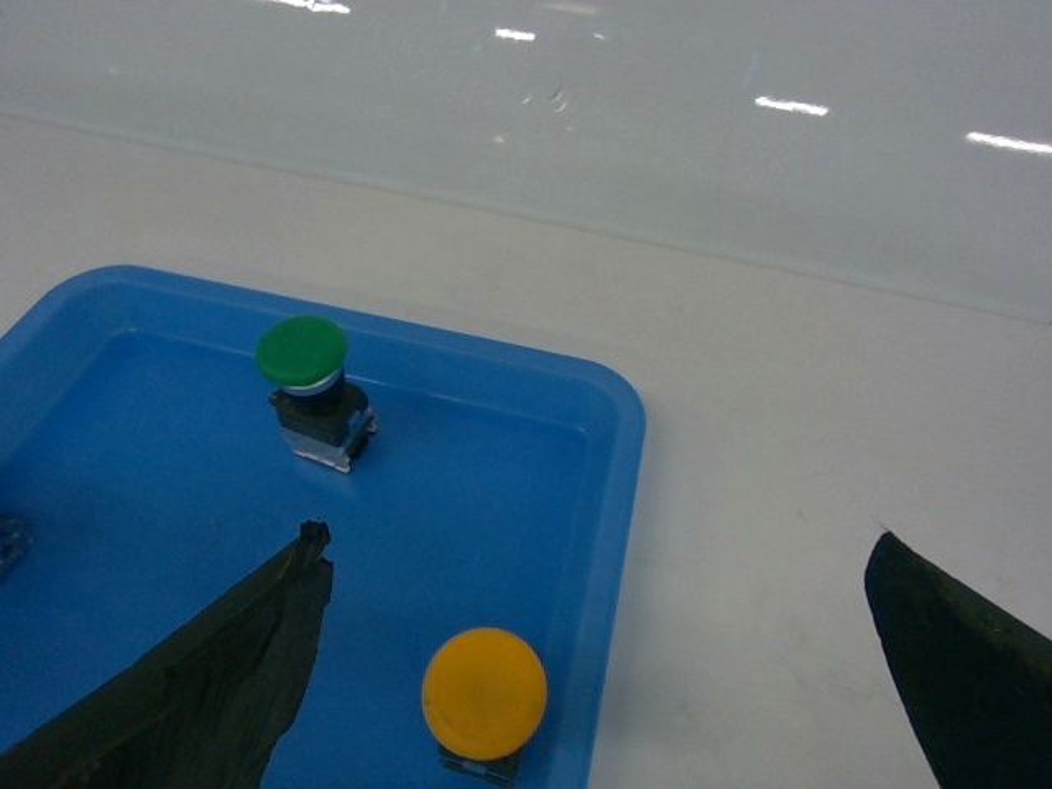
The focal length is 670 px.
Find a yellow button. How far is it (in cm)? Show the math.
Position in the image: (482, 691)
Edge pixels: (422, 680), (541, 721)
Apparent size = √((541 - 422)² + (721 - 680)²) = 126 px
True size ≈ 3.8 cm
Depth = focal length · true size / apparent size = 670 · 3.8 / 126 = 20.2 cm
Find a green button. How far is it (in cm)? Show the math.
Position in the image: (303, 350)
Edge pixels: (257, 361), (348, 345)
Apparent size = √((348 - 257)² + (361 - 345)²) = 92 px
True size ≈ 3.7 cm
Depth = focal length · true size / apparent size = 670 · 3.7 / 92 = 26.9 cm
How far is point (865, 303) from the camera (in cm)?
42.8
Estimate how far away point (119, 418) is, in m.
0.345
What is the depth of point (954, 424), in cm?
37.1
